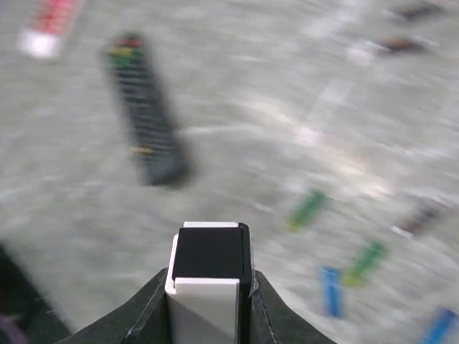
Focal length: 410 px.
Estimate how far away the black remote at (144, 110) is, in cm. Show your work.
Actual size ≈ 4.4 cm
Edge pixels: (128, 117), (165, 103)
Apparent size = √((165 − 128)² + (117 − 103)²) = 40 px
Distance = focal length × actual size / apparent size = 410 × 4.4 / 40 = 45.1 cm
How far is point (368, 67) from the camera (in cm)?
35.3
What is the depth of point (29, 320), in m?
0.51
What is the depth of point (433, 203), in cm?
32.4
